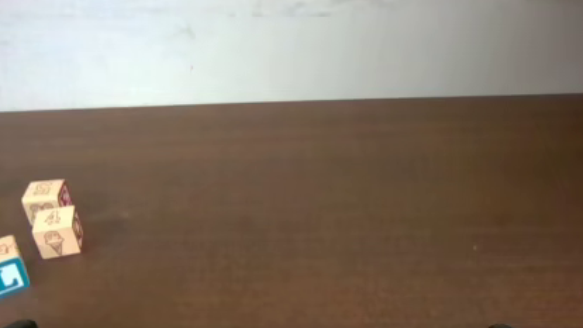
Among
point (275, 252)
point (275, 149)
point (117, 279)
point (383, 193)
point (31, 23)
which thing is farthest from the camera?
point (31, 23)

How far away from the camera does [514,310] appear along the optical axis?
0.323 m

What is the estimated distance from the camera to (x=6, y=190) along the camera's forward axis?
443 millimetres

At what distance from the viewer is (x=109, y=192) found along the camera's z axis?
1.452 feet

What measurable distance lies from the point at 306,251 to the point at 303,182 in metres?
0.103

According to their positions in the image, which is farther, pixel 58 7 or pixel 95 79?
pixel 95 79

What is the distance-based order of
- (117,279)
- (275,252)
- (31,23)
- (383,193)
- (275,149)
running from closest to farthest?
(117,279)
(275,252)
(383,193)
(275,149)
(31,23)

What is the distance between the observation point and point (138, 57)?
589 mm

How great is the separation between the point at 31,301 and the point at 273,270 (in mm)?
181

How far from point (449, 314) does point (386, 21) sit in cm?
39.3

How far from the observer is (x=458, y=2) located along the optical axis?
58.5 centimetres

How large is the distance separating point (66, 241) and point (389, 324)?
25.6cm

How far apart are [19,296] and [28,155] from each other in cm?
23.6

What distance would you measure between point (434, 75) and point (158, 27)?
37.0cm

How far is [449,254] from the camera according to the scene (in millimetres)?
373

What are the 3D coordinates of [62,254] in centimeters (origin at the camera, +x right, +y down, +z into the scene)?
(-18.9, 7.4, 36.1)

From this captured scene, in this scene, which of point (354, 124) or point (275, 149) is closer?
point (275, 149)

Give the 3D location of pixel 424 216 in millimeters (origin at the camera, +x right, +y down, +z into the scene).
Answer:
(118, 47, 417)

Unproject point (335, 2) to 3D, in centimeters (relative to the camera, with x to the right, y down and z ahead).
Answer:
(5.4, -19.9, 57.4)

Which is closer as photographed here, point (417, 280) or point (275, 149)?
point (417, 280)

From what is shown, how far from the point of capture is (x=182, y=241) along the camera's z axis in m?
0.380

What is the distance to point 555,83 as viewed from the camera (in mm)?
654

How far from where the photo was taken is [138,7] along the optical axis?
1.830 feet
